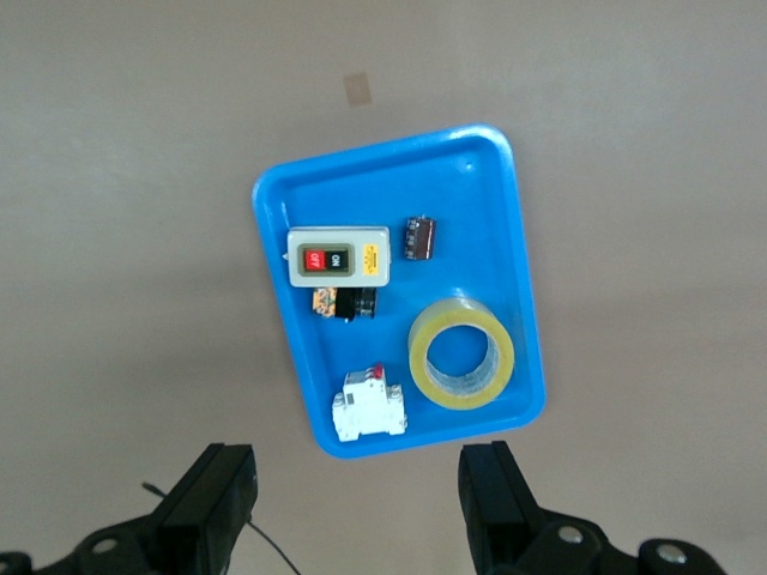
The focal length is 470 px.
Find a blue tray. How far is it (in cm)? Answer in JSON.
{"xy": [451, 174], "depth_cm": 48.2}
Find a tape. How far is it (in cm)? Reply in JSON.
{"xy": [472, 389], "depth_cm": 49.9}
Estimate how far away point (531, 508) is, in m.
0.14
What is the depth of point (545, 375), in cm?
53.8
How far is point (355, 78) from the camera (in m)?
0.46
